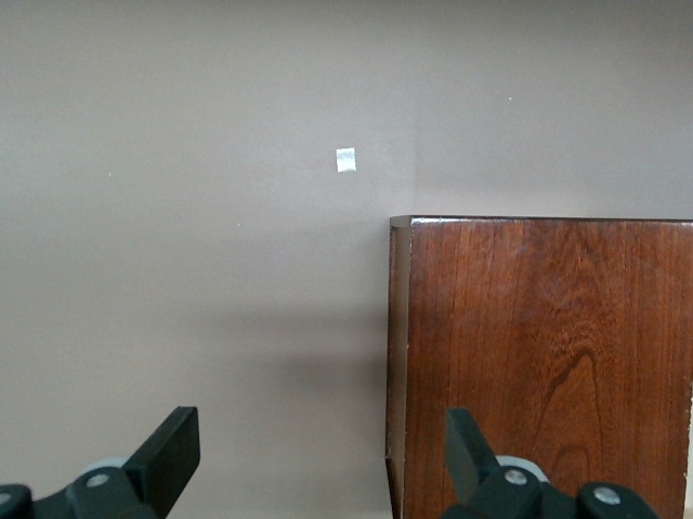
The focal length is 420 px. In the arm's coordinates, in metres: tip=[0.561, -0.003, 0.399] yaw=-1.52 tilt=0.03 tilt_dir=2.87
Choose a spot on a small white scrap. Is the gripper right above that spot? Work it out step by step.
Small white scrap: pixel (348, 154)
Where the gripper would land: (345, 274)
Gap right in the image ≈ 0.006 m
Gap up in the image ≈ 0.159 m
Image right, in the arm's axes = (cos(yaw), sin(yaw)) = (cos(-1.52), sin(-1.52)) = (0.051, -0.999)
Image up, in the arm's axes = (-sin(yaw), cos(yaw)) = (0.999, 0.051)
Move = gap right × image right + gap up × image up = 0.006 × (0.051, -0.999) + 0.159 × (0.999, 0.051) = (0.159, 0.002) m
New position = tip + move = (0.561, -0.003) + (0.159, 0.002) = (0.720, -0.001) m
Distance to move = √(0.159² + 0.002²) = 0.159 m
Lined up (within 0.02 m)? 0.159 ≥ 0.02, so no
